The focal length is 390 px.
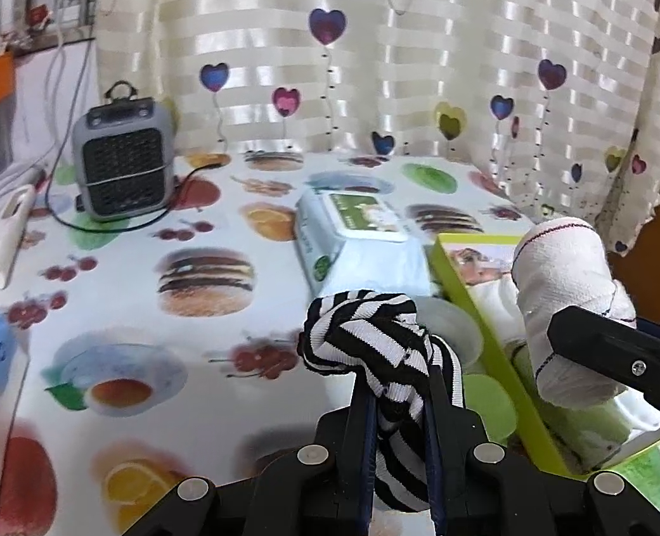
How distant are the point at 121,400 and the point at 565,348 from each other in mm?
278

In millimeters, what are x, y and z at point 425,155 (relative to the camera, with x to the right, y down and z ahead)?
(179, -219, 717)

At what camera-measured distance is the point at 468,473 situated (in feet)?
0.231

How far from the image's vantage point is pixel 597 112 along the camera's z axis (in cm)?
67.1

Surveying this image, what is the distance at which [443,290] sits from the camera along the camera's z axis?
38.1 centimetres

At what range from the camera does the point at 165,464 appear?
215 mm

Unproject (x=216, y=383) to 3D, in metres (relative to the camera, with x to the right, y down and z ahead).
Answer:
(-0.085, 0.083, 0.270)

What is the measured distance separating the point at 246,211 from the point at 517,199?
636mm

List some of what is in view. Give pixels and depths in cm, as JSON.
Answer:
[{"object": "striped sock", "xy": [377, 348], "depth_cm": 10.6}]

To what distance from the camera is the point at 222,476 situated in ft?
0.706

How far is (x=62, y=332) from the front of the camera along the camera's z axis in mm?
283

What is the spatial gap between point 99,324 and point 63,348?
41 millimetres

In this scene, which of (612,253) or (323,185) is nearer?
(323,185)

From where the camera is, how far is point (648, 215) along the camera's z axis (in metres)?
0.749

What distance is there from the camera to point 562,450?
0.228 metres

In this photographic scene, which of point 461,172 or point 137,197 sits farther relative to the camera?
point 461,172

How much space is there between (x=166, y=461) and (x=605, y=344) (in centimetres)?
24.9
